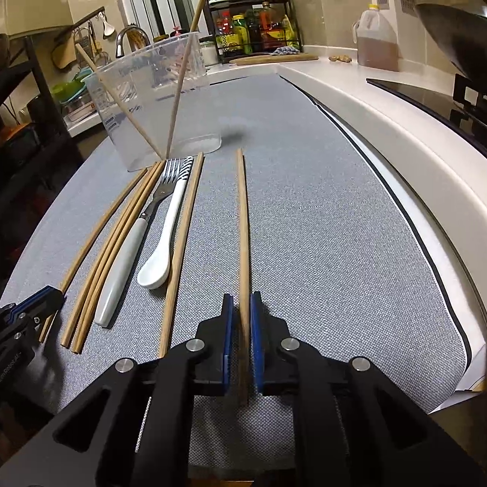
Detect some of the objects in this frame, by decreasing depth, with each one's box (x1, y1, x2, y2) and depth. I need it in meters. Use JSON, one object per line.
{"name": "wooden cutting board", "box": [230, 53, 318, 66], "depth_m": 0.581}
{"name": "clear plastic container", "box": [84, 32, 221, 171], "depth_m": 0.194}
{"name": "fork with white handle", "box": [94, 159, 181, 327], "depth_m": 0.151}
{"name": "fork with white handle", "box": [137, 157, 194, 289], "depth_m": 0.142}

